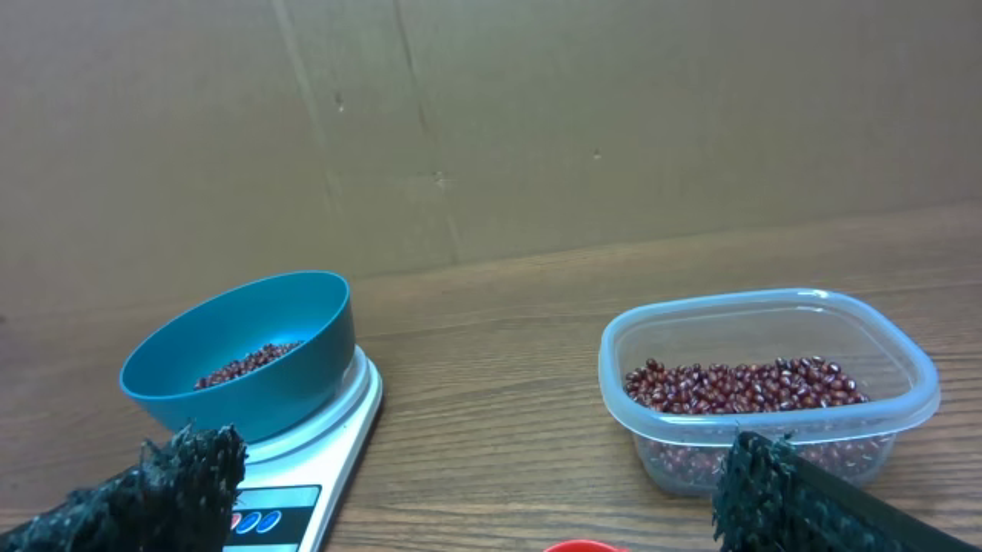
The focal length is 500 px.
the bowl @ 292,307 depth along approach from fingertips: 32.3cm.
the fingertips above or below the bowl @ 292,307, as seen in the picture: Below.
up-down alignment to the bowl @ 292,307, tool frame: 14.3cm down.
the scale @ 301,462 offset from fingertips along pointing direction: 18.6cm.
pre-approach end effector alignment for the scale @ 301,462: 13.0cm left / 19.0cm down.
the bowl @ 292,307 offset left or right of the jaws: 17.8cm left.
